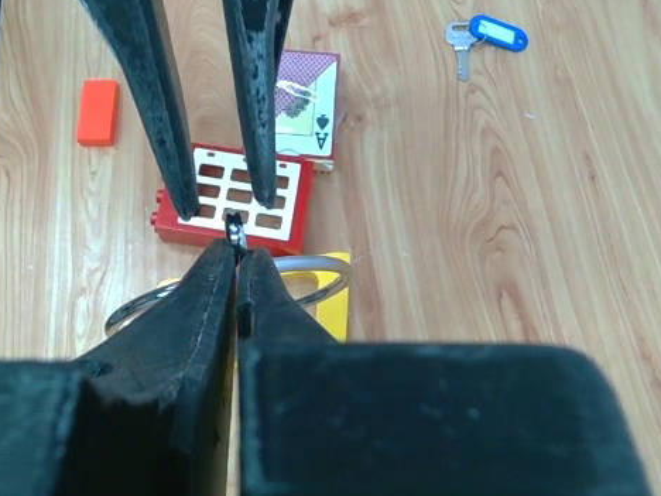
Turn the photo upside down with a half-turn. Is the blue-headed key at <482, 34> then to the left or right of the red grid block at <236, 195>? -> left
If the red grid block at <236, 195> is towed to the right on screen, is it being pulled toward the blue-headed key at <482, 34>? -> yes
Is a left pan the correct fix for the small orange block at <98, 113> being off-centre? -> yes
